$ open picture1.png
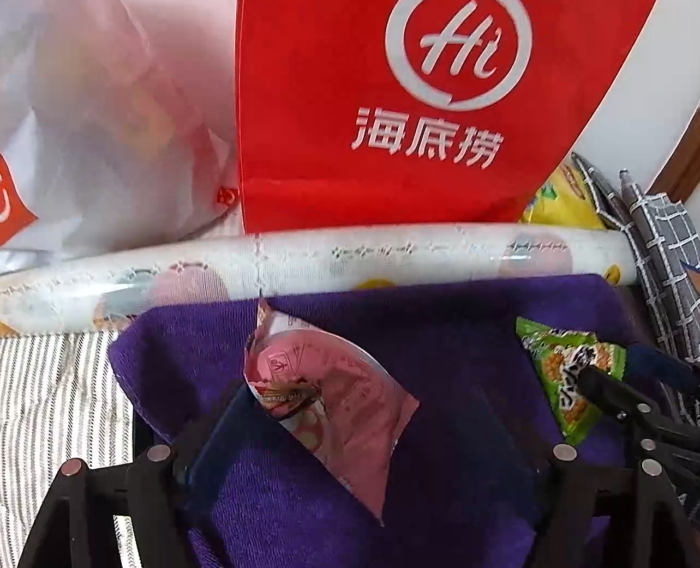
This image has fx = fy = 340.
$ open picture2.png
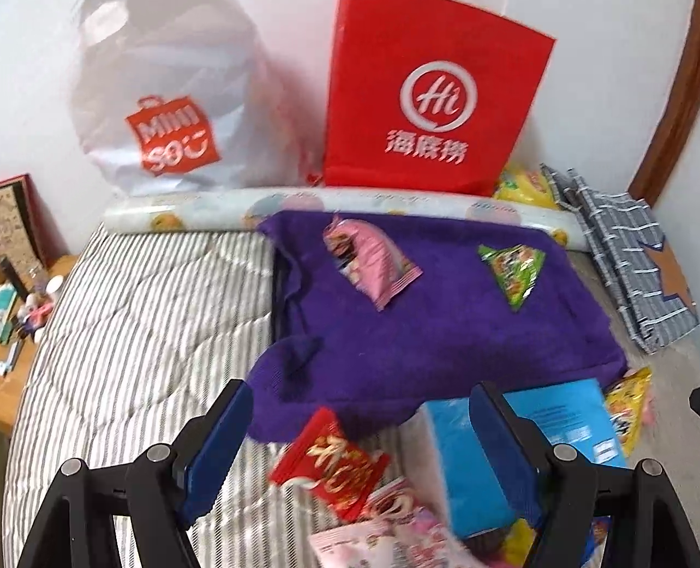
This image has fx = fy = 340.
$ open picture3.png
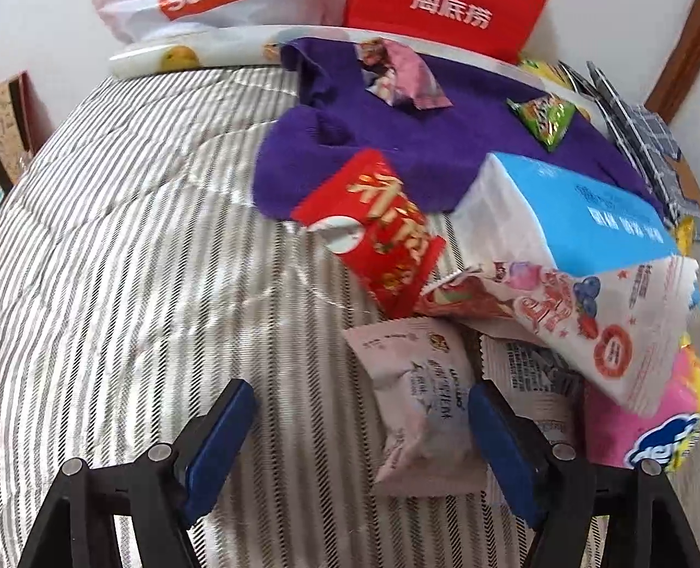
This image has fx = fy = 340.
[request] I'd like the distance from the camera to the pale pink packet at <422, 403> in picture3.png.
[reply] Roughly 10.0 cm from the viewpoint.
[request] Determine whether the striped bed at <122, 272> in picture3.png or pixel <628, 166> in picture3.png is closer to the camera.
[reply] The striped bed at <122, 272> in picture3.png is in front.
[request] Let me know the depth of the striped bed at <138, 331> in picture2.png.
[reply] That's 25.1 cm.
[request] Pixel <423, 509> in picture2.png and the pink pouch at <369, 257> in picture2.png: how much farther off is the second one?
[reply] Something like 13.0 cm.
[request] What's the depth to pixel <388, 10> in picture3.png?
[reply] 28.5 cm from the camera.
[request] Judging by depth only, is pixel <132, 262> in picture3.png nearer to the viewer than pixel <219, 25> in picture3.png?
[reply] Yes.
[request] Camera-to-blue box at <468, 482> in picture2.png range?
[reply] Its depth is about 14.9 cm.
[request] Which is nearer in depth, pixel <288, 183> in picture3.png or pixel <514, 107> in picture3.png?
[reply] Pretty sure it's pixel <288, 183> in picture3.png.
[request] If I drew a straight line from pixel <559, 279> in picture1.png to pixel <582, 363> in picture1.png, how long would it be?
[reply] Just about 7.6 cm.
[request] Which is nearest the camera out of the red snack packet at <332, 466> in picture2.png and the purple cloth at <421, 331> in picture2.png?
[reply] The red snack packet is in front.
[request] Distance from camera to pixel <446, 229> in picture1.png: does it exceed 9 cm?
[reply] Yes.
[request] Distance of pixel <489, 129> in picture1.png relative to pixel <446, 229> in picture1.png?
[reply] It comes to 7.0 cm.
